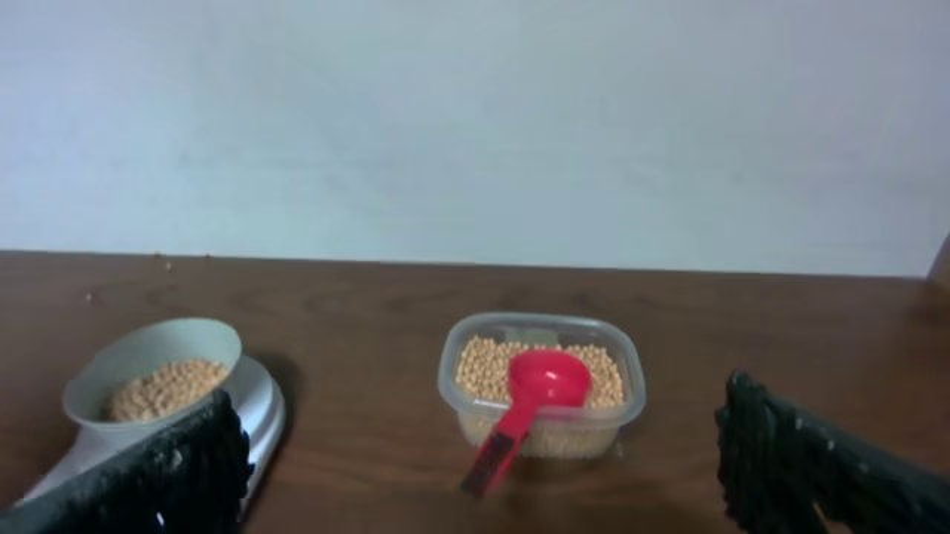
1. After going 6 inches forward, am I still short of the red plastic scoop at (549, 377)? Answer in JSON.
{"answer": true}
2. After going 6 inches forward, am I still short of the scale at (253, 387)? Answer in JSON.
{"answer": true}
3. After going 9 inches forward, am I still short of the bowl at (193, 338)? Answer in JSON.
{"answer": true}
4. Does the red plastic scoop at (549, 377) appear on the left or right relative to the tool tip? Answer in JSON.
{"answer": "right"}
5. Could you tell me how far to the left or right the bowl at (193, 338) is from the fingers? [inches] Answer in JSON. Count right as positive.
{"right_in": -9.6}
6. How far laterally do the gripper fingers have to travel to be aligned with the scale at (253, 387)? [inches] Answer in JSON. Positive means right.
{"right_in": -7.4}
